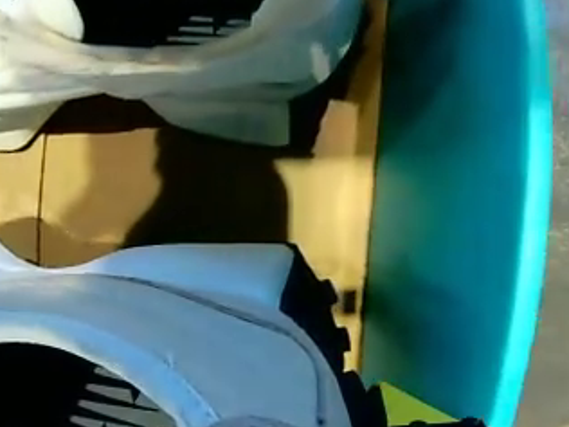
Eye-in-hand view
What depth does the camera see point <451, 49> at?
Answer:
approx. 0.134 m
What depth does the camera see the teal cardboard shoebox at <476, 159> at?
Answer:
approx. 0.114 m
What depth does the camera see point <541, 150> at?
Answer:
approx. 0.087 m
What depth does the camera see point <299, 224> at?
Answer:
approx. 0.217 m
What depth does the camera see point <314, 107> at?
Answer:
approx. 0.216 m
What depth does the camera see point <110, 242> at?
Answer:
approx. 0.209 m
